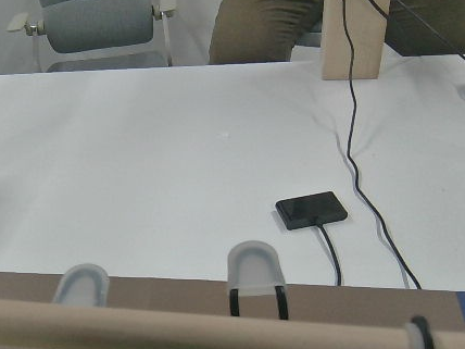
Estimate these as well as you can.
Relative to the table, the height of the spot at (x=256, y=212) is 0.0 in.
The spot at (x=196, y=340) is 11.0 in above the table.
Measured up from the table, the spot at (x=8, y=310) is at 11.1 in.
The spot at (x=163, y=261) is 0.0 in above the table.
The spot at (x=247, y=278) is 10.2 in above the table.
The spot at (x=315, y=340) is 11.0 in above the table.
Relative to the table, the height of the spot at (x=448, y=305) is 4.1 in.
